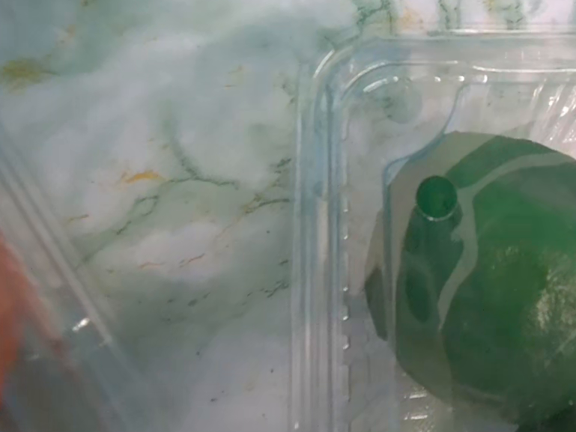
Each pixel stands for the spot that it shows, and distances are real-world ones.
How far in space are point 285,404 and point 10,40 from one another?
126 millimetres

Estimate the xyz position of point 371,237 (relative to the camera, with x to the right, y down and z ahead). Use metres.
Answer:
(0.027, 0.007, 0.169)

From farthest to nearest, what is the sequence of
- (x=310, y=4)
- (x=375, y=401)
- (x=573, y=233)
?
(x=310, y=4) > (x=375, y=401) > (x=573, y=233)

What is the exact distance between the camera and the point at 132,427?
16.3cm

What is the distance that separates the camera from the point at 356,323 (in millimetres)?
164

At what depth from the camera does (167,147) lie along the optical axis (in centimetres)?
17.7

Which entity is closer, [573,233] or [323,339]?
[573,233]

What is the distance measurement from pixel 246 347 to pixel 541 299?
0.296 feet

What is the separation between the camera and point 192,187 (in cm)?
17.4

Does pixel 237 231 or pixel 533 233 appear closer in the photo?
pixel 533 233

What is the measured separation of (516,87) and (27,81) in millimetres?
153

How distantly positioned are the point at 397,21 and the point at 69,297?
12.9cm

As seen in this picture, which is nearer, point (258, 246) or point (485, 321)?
point (485, 321)

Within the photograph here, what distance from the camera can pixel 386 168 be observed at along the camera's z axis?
17.3cm

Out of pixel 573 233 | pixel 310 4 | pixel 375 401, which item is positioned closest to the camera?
pixel 573 233

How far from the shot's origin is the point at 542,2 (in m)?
0.183

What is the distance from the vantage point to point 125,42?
18.3 cm

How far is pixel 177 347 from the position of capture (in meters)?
0.166

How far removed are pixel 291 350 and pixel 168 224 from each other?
50 millimetres

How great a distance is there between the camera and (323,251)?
16.9 centimetres

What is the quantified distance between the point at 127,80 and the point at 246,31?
0.038 metres

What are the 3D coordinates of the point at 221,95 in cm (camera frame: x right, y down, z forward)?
(-1.8, -3.6, 18.0)

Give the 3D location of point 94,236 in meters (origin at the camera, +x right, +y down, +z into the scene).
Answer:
(-0.049, 0.005, 0.173)
